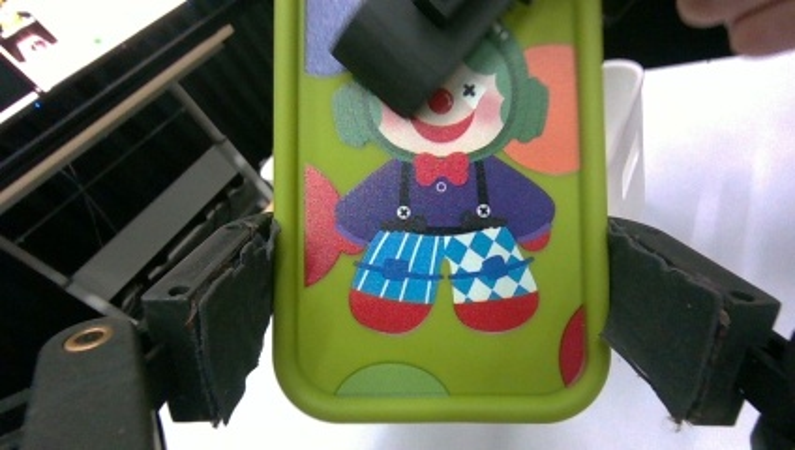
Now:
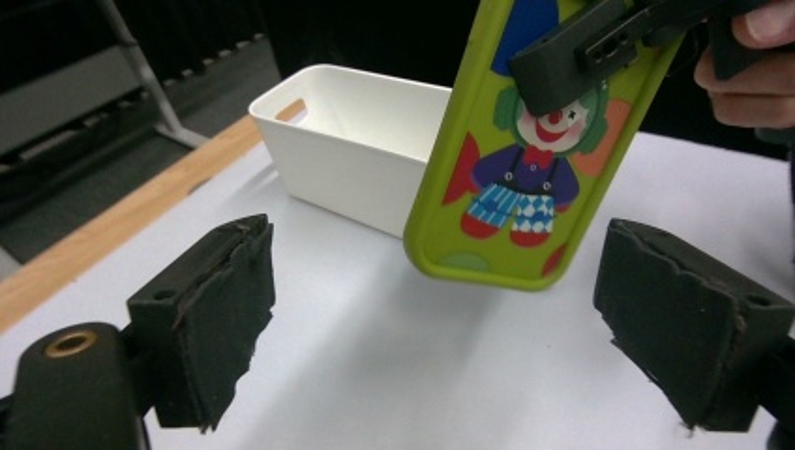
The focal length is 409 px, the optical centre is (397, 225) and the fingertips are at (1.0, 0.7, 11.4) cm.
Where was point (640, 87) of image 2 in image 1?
[571, 15]
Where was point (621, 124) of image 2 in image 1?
[571, 76]
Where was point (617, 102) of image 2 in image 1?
[542, 48]
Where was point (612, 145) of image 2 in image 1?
[574, 111]
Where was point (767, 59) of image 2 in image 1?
out of view
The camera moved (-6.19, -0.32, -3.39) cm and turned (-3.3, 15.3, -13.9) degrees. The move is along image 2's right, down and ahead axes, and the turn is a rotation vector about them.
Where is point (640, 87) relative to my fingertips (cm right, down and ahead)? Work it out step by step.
Same point in image 1: (571, 15)
Lens distortion: small
Without the rotation = (571, 15) rotated by (3.3, -15.3, 13.9) degrees = (501, 37)
Shift in x = 501 − 640 = -139 px
Pixels from centre = 501 − 397 = 104 px
Depth = (focal length × move right − pixels from centre × move ahead) ÷ shift = (409 × (-6.19) − 104 × (-3.39)) ÷ (-139) = (-2531.71 − (-352.56)) ÷ (-139) = -2179.15 ÷ (-139) = 15.7 cm
Right of the camera = (x − centre x) × depth ÷ focal length = (640 − 397) × 15.7 ÷ 409 = 9.3 cm
Down from the camera = (y − centre y) × depth ÷ focal length = (87 − 225) × 15.7 ÷ 409 = -5.3 cm
From the fingertips = (right, down, depth) − fingertips = (9.3, -5.3, 15.7) − (1.0, 0.7, 11.4) = (8.3, -6.0, 4.3) cm
Between the fingers? no
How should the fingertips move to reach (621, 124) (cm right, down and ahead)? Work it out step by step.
Same point in image 1: (571, 76)
Lens distortion: small
Without the rotation = (571, 76) rotated by (3.3, -15.3, 13.9) degrees = (486, 93)
Shift in x = 486 − 621 = -135 px
Pixels from centre = 486 − 397 = 89 px
Depth = (focal length × move right − pixels from centre × move ahead) ÷ shift = (409 × (-6.19) − 89 × (-3.39)) ÷ (-135) = (-2531.71 − (-301.71)) ÷ (-135) = -2230 ÷ (-135) = 16.5 cm
Right of the camera = (x − centre x) × depth ÷ focal length = (621 − 397) × 16.5 ÷ 409 = 9.0 cm
Down from the camera = (y − centre y) × depth ÷ focal length = (124 − 225) × 16.5 ÷ 409 = -4.1 cm
From the fingertips = (right, down, depth) − fingertips = (9.0, -4.1, 16.5) − (1.0, 0.7, 11.4) = (8.0, -4.8, 5.1) cm
Between the fingers? no
